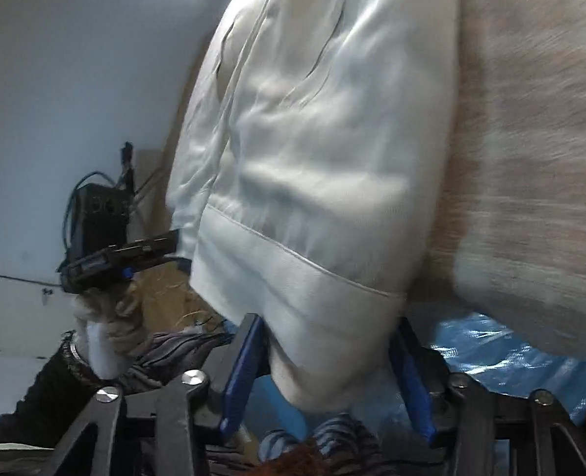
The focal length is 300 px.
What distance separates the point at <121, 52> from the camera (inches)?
72.0 in

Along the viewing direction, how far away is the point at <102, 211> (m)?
0.260 m

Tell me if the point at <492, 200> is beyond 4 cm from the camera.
yes

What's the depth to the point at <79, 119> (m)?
1.846 m

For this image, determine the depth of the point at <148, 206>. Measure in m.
2.356 m

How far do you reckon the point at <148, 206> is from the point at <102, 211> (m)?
2.351 m

